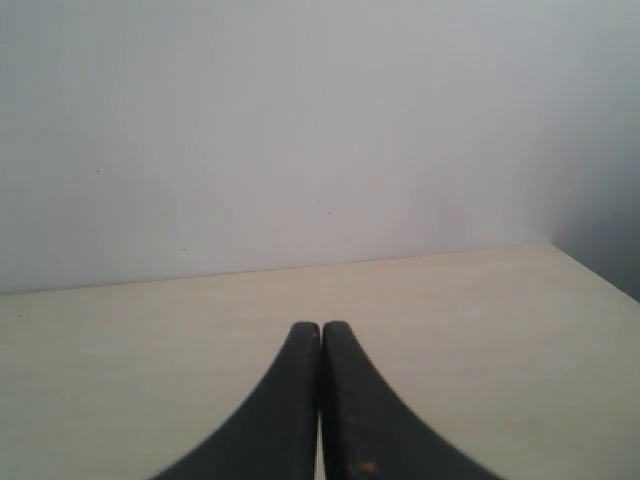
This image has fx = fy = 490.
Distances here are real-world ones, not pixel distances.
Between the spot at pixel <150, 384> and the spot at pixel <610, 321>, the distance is 500 mm.
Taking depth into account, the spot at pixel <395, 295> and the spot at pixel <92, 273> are 419 mm apart.
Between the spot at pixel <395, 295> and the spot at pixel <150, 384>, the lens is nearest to the spot at pixel <150, 384>.
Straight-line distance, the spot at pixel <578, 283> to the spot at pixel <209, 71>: 541 mm.
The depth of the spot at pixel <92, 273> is 693 mm.
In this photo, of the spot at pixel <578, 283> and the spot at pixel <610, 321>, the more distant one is the spot at pixel <578, 283>.
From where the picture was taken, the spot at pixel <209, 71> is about 607 mm away.
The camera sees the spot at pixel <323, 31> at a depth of 605 mm.
